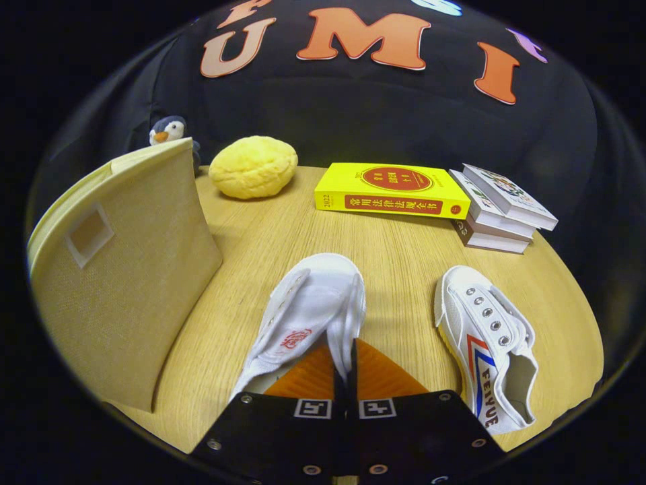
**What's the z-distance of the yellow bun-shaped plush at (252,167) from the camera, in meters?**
That's 0.341 meters.

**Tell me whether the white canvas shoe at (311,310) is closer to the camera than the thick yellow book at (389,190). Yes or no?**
Yes

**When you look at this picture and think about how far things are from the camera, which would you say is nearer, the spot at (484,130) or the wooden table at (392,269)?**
It looks like the wooden table at (392,269) is nearer.

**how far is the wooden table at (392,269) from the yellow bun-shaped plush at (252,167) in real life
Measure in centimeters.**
Roughly 28.8 centimeters.

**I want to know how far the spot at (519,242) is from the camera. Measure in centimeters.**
29.3 centimeters or so.

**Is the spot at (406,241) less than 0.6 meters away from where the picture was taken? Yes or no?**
Yes

